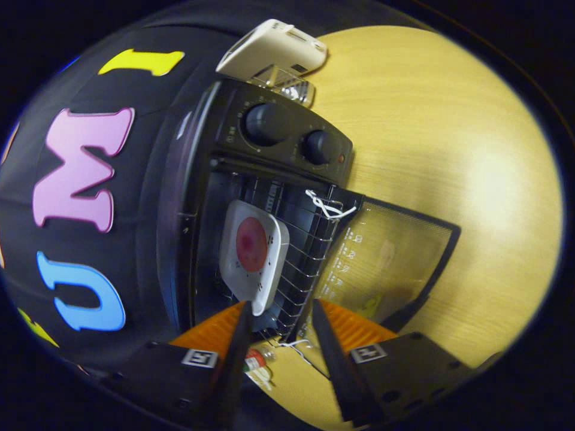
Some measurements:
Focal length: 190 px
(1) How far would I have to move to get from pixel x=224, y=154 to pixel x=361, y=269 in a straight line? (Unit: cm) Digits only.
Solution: 19.1
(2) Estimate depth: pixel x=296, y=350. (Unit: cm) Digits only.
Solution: 22.5
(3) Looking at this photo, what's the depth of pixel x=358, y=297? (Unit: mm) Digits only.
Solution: 195
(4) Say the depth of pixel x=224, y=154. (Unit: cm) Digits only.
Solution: 11.5
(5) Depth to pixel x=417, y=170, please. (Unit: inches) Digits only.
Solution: 6.9
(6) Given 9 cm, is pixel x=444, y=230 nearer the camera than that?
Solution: no
